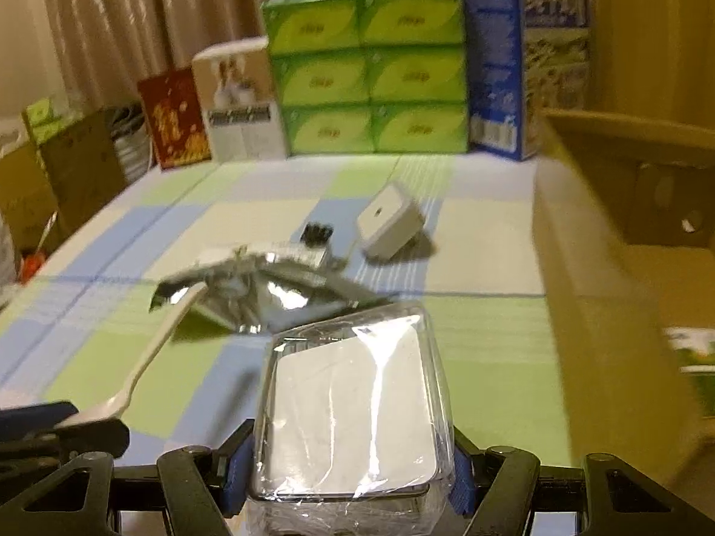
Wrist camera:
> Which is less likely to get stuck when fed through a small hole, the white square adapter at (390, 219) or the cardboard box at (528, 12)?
the white square adapter
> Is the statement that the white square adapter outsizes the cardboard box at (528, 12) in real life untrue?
yes
